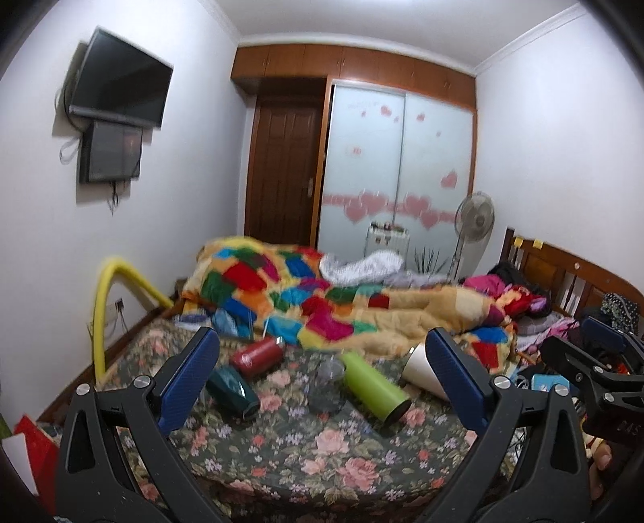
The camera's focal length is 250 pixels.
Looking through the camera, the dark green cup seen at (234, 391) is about 13.7 inches away.
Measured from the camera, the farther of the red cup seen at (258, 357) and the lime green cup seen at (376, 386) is the red cup.
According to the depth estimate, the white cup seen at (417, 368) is 16.9 inches from the camera.
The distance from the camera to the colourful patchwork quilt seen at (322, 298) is 36.2 inches.
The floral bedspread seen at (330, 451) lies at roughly 12.2 inches from the camera.
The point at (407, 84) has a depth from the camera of 72.6 inches.
